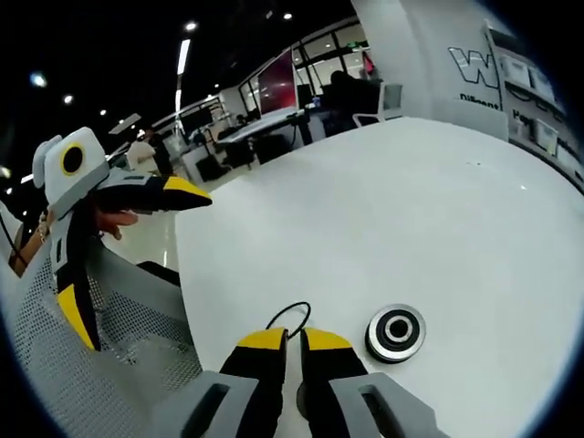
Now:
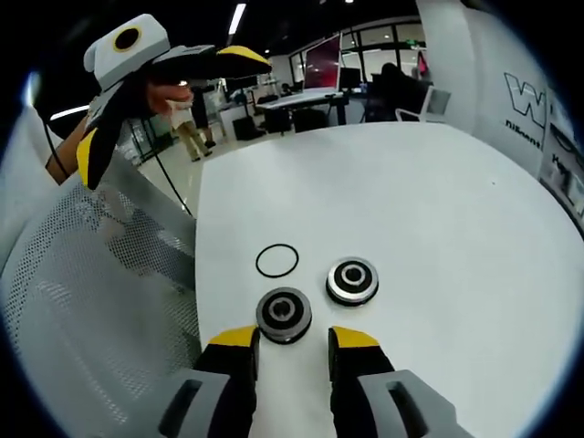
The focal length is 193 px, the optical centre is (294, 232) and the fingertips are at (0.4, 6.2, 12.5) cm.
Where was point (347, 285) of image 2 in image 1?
[392, 342]
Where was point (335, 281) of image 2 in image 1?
[377, 339]
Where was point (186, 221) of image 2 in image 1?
[170, 291]
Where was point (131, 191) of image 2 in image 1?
[101, 272]
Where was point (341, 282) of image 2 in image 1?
[385, 340]
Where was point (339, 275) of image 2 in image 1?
[383, 331]
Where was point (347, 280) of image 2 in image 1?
[392, 337]
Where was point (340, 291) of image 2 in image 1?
[385, 350]
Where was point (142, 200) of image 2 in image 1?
[116, 280]
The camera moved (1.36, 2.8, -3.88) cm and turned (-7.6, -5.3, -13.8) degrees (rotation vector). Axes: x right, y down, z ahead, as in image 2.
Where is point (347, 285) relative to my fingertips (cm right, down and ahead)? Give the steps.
In image 1: (392, 342)
Lens distortion: too large to triangulate
Depth by eye ≈ 14.3 cm
Right of the camera ≈ 4.1 cm
Down from the camera ≈ 4.1 cm
From the fingertips = (right, down, depth) − fingertips = (4.1, 4.1, 14.3) − (0.4, 6.2, 12.5) = (3.7, -2.1, 1.8) cm
Between the fingers? no
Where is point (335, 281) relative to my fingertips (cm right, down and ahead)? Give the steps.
In image 1: (377, 339)
Lens distortion: too large to triangulate
Depth by eye ≈ 14.9 cm
Right of the camera ≈ 3.3 cm
Down from the camera ≈ 4.0 cm
From the fingertips = (right, down, depth) − fingertips = (3.3, 4.0, 14.9) − (0.4, 6.2, 12.5) = (2.9, -2.2, 2.4) cm
Between the fingers? no
